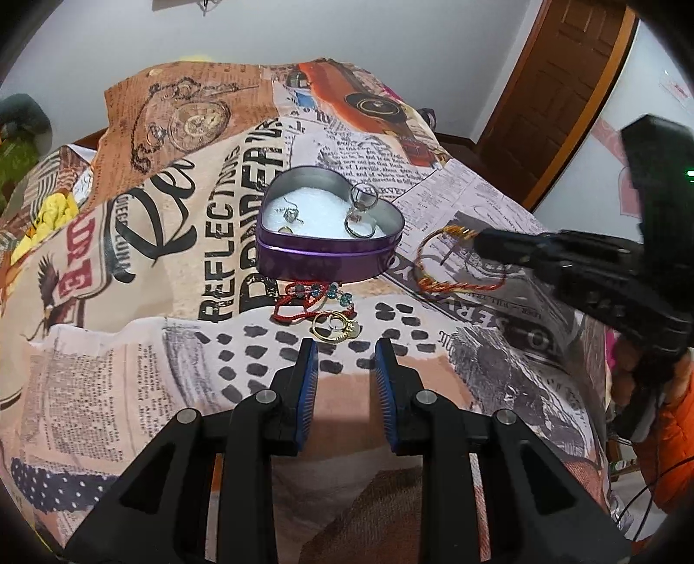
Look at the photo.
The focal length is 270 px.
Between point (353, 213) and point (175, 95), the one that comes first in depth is point (353, 213).
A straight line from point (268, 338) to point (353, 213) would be 10.5 centimeters long.
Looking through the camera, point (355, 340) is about 14.1 centimeters away.
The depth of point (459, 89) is 142.6 centimeters.
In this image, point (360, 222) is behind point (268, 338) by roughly 5.5 centimeters.
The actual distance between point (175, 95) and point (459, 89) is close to 186.6 centimeters.
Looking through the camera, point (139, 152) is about 33.4 centimeters away.
